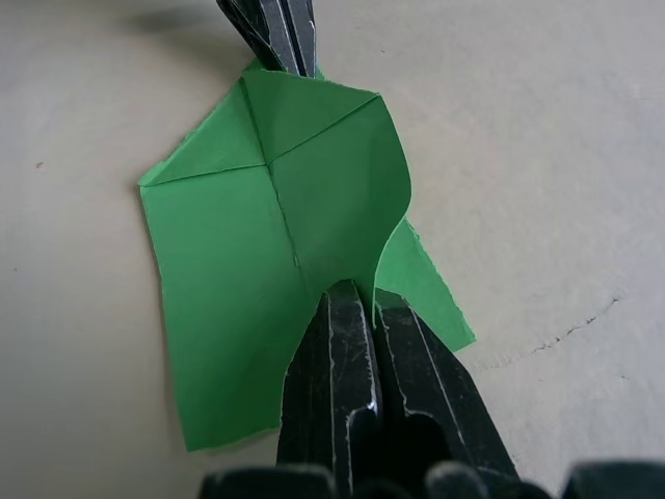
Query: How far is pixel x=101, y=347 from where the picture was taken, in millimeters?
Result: around 99 mm
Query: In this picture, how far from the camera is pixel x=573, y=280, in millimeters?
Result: around 108 mm
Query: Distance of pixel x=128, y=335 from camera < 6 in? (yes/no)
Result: yes
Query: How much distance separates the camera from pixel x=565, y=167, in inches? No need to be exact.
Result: around 5 in
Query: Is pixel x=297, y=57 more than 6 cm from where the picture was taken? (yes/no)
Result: yes
